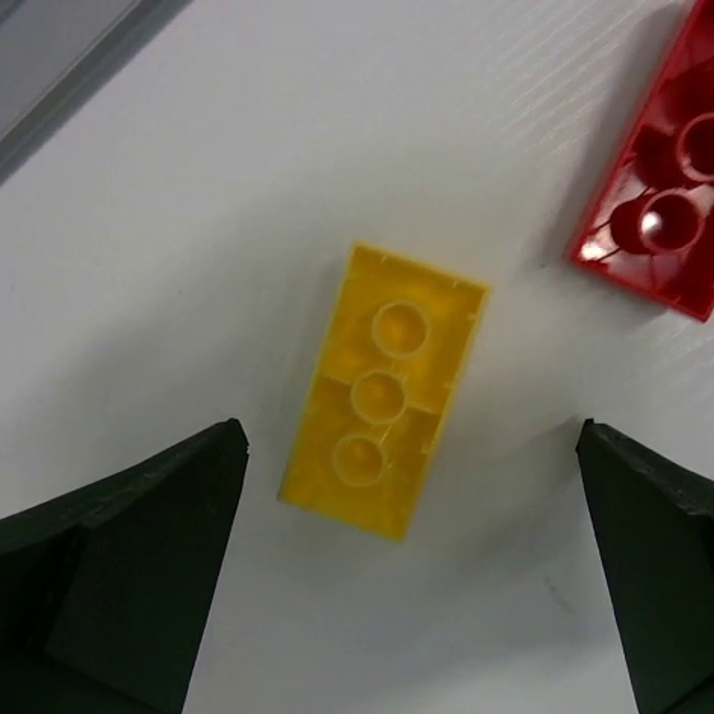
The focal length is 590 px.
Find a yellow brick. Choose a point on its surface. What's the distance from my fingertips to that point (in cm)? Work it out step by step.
Where the fingertips would meet: at (410, 437), depth ≈ 14.9 cm
Yellow brick: at (395, 348), depth ≈ 13.4 cm
Forward = object depth − fingertip depth = 13.4 − 14.9 = -1.5 cm
Right of the fingertips ≈ -0.3 cm
Down from the fingertips ≈ -2.2 cm
Distance = √(forward² + right² + down²) = √((-1.5)² + (-0.3)² + (-2.2)²) = 2.7 cm
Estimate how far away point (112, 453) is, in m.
0.161
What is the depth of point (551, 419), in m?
0.148
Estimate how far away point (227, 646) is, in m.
0.169
